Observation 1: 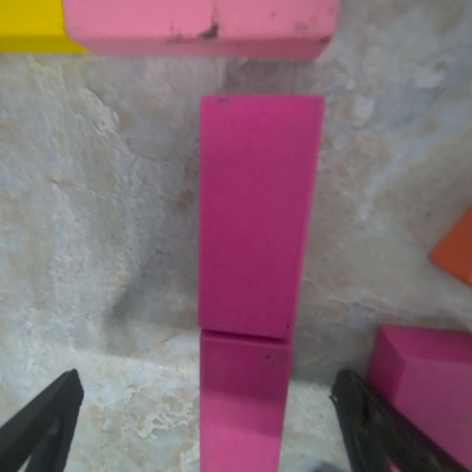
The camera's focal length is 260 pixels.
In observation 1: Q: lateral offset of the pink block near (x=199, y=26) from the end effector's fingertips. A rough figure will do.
left by 4 mm
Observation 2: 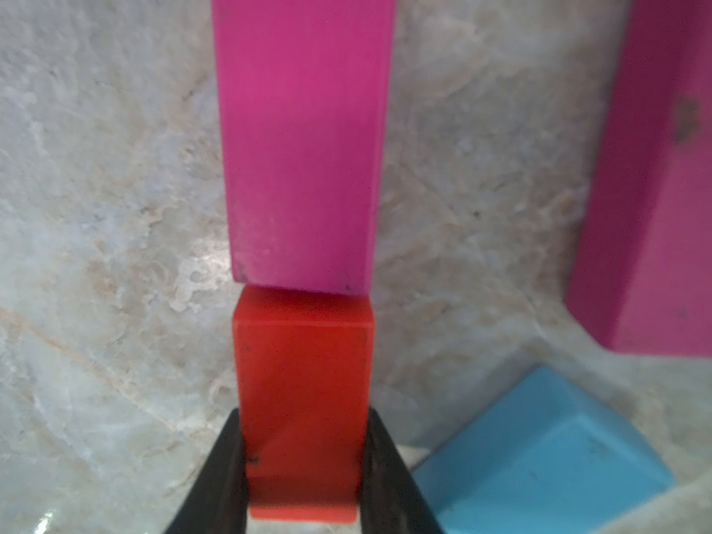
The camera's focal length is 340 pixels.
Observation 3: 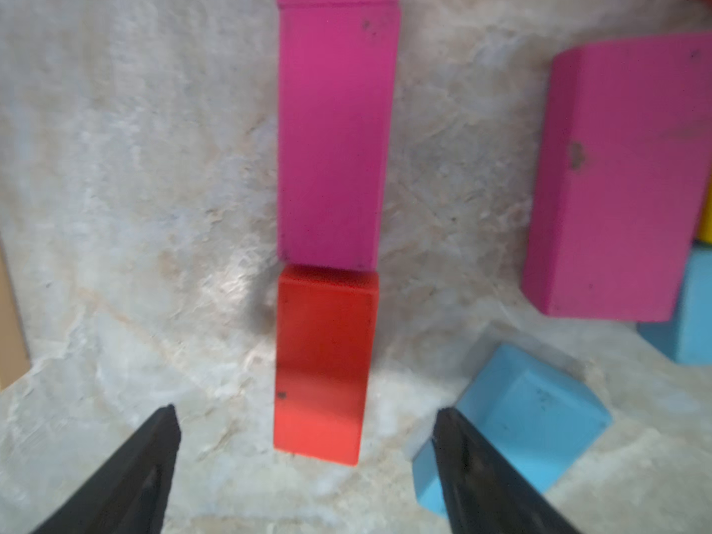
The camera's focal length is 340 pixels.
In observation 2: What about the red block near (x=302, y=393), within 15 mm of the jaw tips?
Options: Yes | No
No
